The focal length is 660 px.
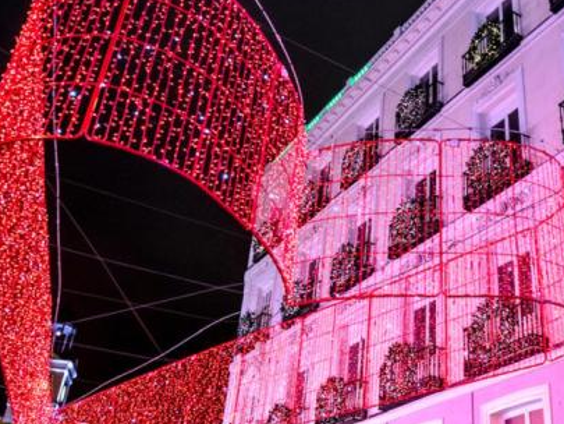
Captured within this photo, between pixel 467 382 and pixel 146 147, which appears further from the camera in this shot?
pixel 467 382

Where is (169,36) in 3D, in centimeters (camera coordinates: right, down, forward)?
(-109, -177, 694)

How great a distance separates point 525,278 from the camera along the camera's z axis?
13.3 metres

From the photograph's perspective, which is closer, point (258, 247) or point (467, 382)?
point (467, 382)

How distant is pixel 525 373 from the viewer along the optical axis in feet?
40.7

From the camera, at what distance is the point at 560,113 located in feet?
45.1

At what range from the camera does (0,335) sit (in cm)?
1255

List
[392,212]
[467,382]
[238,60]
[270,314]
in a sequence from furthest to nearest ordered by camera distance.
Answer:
[270,314], [392,212], [467,382], [238,60]

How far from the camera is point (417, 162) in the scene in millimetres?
18037

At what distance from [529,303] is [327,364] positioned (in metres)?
8.79

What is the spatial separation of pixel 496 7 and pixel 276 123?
1240 centimetres

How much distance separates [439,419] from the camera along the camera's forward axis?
14.3 meters

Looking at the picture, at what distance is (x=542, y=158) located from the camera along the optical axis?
13646mm

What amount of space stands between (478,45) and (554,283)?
313 inches

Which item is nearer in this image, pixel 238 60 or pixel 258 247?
pixel 238 60

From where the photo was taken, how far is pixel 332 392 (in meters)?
18.1

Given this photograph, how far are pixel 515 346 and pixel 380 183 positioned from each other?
8.22 metres

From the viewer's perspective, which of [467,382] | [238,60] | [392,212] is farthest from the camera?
[392,212]

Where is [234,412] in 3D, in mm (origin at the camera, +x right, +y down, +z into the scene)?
(-1475, 6851, 23295)

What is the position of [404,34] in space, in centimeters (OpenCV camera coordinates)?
(399, -572, 2080)

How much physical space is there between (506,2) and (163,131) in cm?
1422

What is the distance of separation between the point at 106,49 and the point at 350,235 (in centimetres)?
1529

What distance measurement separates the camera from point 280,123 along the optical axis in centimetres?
835
